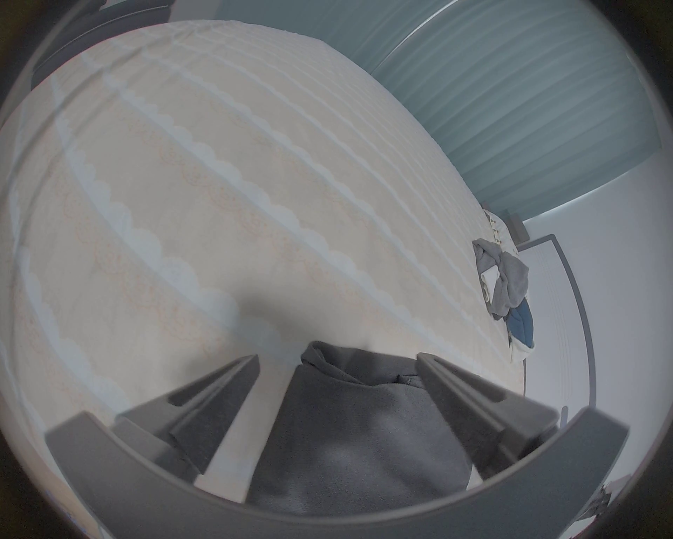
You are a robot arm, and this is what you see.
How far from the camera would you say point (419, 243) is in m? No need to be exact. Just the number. 0.24
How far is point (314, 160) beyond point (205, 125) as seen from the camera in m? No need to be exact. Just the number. 0.06
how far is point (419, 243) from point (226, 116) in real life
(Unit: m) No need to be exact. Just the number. 0.27
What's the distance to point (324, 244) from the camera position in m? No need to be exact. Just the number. 0.14
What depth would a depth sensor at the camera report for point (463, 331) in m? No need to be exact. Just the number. 0.25
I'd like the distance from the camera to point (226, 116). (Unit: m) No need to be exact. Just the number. 0.12
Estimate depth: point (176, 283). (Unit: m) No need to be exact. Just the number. 0.08
